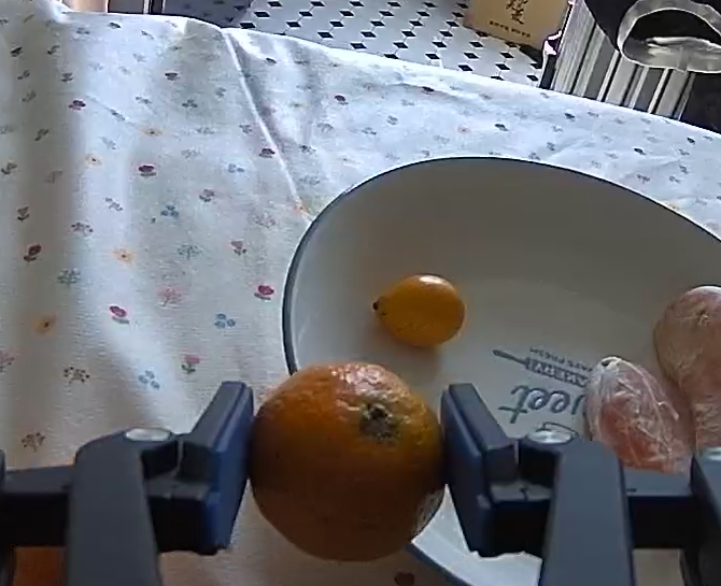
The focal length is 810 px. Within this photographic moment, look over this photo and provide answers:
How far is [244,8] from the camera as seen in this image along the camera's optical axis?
6.582 feet

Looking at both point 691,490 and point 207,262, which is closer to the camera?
point 691,490

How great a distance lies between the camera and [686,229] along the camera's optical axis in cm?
31.1

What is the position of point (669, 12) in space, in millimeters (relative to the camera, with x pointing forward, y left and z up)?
(1053, -454, 400)

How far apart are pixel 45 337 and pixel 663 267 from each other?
234mm

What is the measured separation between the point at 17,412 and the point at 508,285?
181mm

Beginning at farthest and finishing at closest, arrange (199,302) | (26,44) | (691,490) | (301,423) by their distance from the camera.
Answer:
(26,44) > (199,302) > (301,423) > (691,490)

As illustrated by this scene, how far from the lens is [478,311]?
291 millimetres

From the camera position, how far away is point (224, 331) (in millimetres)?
266

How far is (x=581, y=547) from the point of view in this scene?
7.6cm

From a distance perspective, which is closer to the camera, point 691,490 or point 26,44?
point 691,490

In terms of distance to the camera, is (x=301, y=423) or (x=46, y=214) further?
(x=46, y=214)

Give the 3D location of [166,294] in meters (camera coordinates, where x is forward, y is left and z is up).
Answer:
(0.271, 0.067, -0.001)

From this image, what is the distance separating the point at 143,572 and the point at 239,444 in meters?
0.052

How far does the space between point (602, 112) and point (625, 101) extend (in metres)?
0.801

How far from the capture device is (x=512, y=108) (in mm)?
439

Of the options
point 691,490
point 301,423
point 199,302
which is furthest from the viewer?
point 199,302

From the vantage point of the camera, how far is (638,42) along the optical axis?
42.82 inches

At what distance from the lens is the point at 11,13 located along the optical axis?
0.391 metres

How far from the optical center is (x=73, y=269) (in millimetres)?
257

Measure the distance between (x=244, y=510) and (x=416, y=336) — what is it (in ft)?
0.278

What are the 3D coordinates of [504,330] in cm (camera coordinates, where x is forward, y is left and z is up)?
(28.9, -5.2, -1.4)

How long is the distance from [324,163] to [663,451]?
0.639 ft
